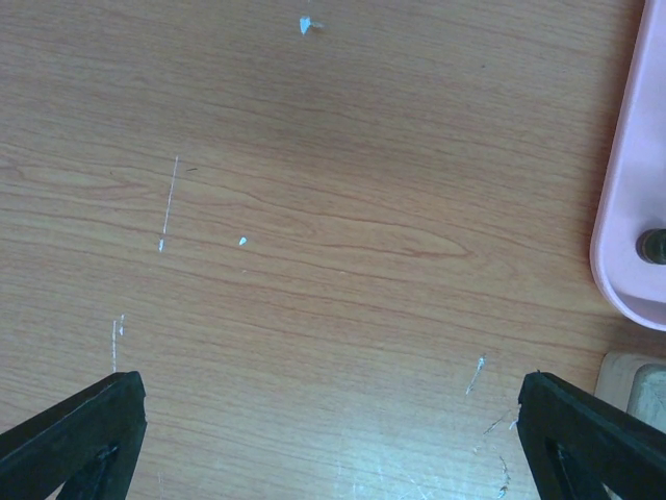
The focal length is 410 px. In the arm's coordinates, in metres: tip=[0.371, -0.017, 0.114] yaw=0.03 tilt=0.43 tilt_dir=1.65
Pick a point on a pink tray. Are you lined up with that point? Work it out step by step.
Pink tray: at (632, 205)
Where the gripper would land: (336, 323)
Offset right in the image ≈ 0.136 m
Offset up in the image ≈ 0.056 m
Image right, in the arm's axes = (cos(yaw), sin(yaw)) = (cos(0.03), sin(0.03)) = (1.000, 0.030)
Image up, in the arm's axes = (-sin(yaw), cos(yaw)) = (-0.030, 1.000)
Move = offset right * image right + offset up * image up = 0.136 * (1.000, 0.030) + 0.056 * (-0.030, 1.000) = (0.134, 0.060) m
Target = tip + move = (0.371, -0.017) + (0.134, 0.060) = (0.505, 0.043) m
Length of the move = sqrt(0.134^2 + 0.060^2) = 0.147 m
Lined up (within 0.02 m)? 0.147 >= 0.02, so no
